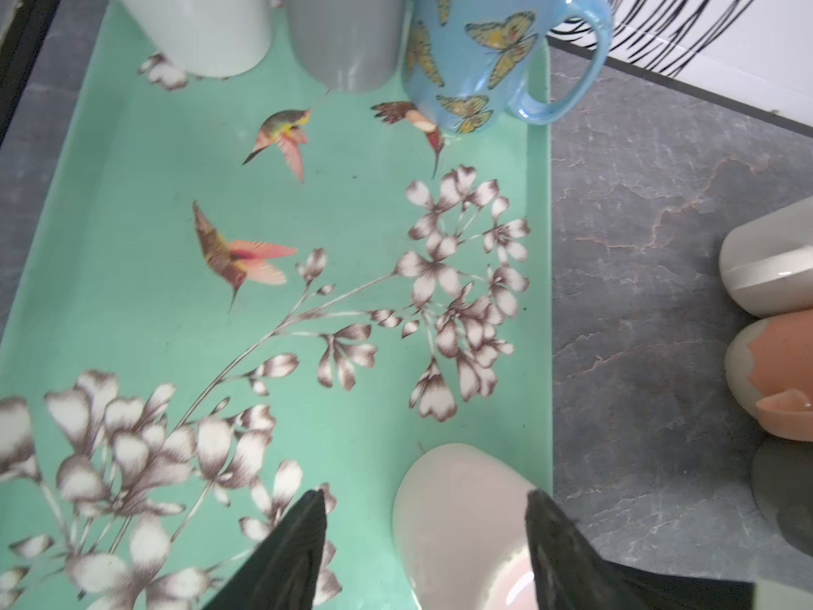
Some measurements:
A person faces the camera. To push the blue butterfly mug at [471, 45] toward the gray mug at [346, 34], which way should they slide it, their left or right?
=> Right
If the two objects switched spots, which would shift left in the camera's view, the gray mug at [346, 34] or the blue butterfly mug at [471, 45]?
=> The blue butterfly mug
